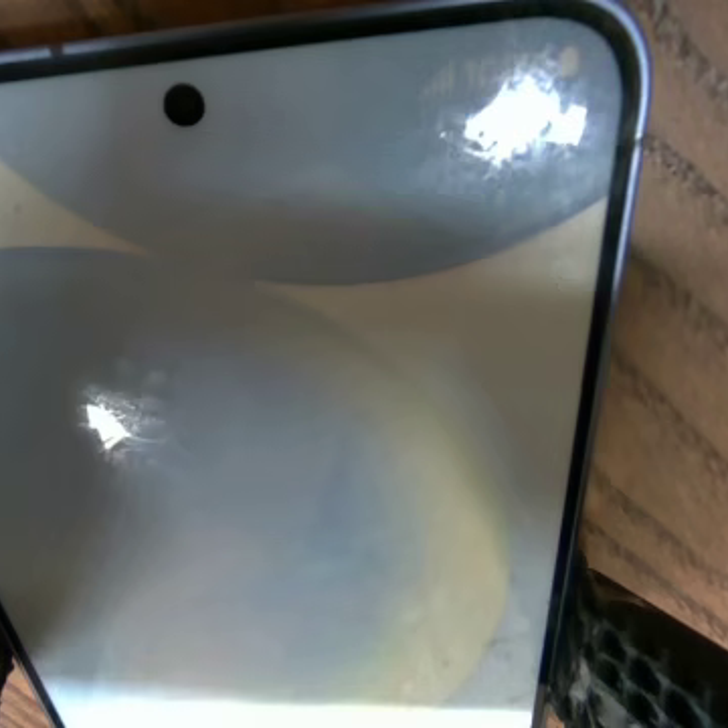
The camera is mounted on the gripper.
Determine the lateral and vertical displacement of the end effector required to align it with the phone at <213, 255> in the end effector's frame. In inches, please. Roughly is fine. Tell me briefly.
About 0 in left and 2 in up.

